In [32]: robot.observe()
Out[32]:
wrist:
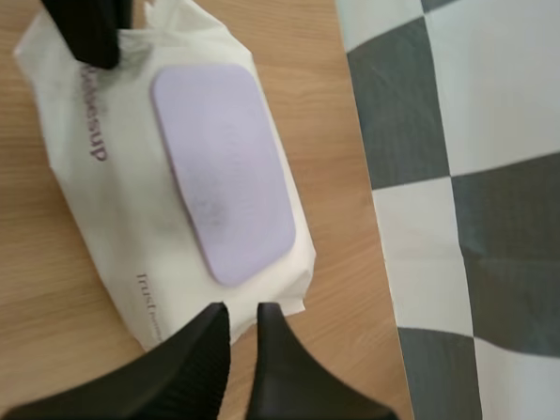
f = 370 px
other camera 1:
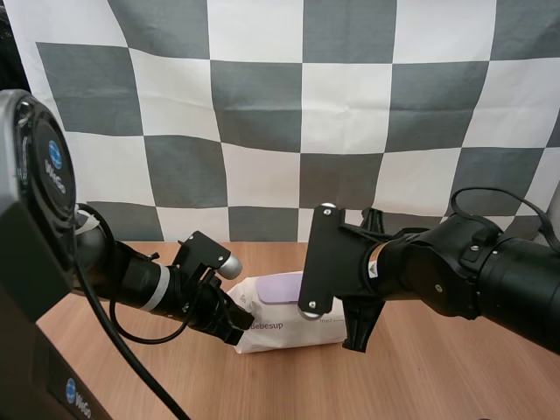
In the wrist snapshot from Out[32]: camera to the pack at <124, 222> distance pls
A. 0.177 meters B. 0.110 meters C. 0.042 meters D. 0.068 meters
A
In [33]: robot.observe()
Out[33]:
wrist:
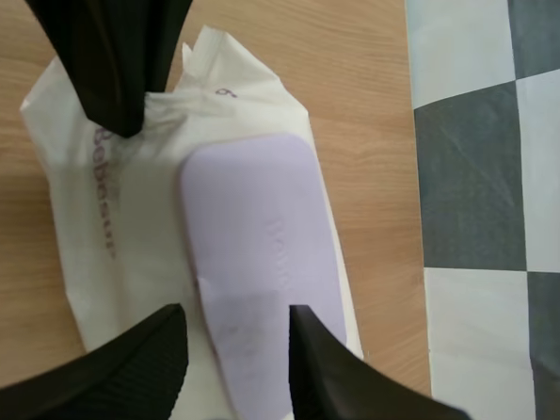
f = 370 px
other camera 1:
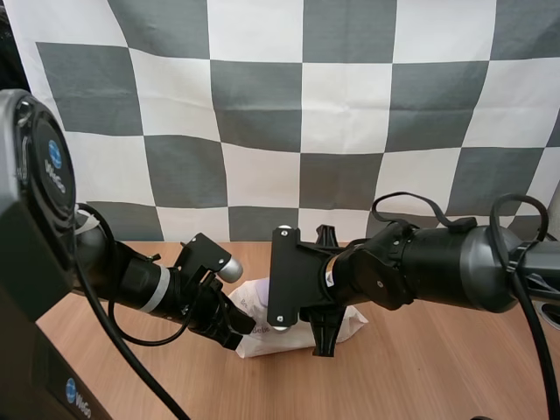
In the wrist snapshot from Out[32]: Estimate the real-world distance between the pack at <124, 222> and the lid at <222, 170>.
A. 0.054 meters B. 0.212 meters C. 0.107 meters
A
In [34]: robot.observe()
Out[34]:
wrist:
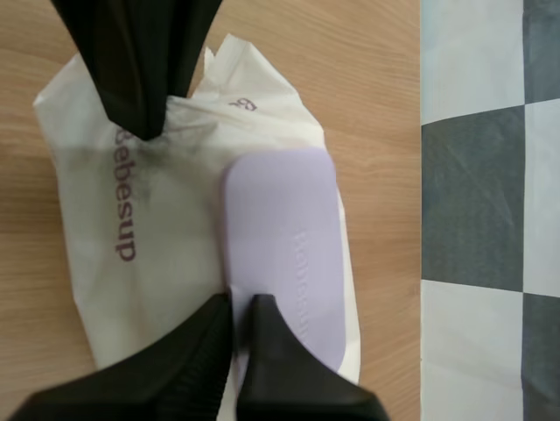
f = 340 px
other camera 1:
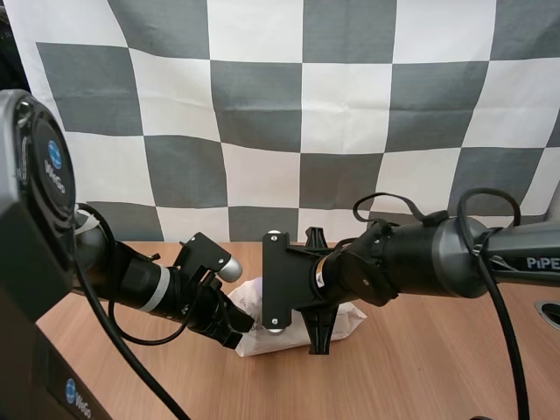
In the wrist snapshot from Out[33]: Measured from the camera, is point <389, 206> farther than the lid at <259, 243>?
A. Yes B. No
A
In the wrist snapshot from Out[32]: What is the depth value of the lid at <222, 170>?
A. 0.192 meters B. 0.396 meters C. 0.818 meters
A
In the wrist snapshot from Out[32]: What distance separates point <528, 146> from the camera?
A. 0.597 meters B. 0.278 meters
B
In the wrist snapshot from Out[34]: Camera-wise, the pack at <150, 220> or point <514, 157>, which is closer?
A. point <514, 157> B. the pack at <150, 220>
B
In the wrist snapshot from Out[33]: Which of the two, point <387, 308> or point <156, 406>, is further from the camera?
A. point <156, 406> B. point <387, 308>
B
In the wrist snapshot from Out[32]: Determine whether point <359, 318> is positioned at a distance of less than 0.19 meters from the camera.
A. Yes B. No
B
